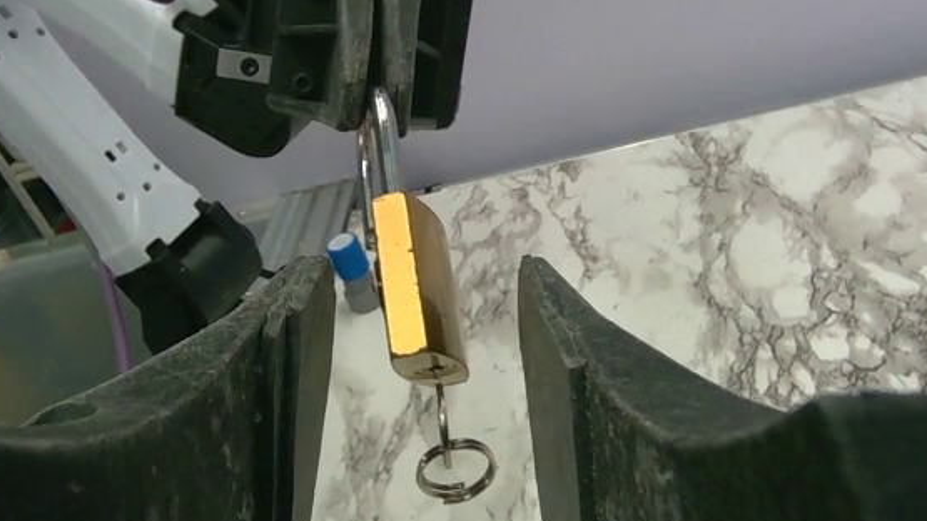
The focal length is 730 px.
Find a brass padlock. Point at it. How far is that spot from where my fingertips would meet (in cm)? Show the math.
Where the fingertips would meet: at (424, 268), depth ≈ 14.9 cm
Brass padlock: at (413, 256), depth ≈ 13.2 cm
Forward = object depth - fingertip depth = 13.2 - 14.9 = -1.7 cm
Right of the fingertips ≈ -0.1 cm
Down from the fingertips ≈ -0.4 cm
Distance = √(forward² + right² + down²) = √((-1.7)² + (-0.1)² + (-0.4)²) = 1.7 cm
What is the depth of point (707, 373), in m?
0.448
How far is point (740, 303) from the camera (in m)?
0.488
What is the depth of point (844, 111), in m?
0.643
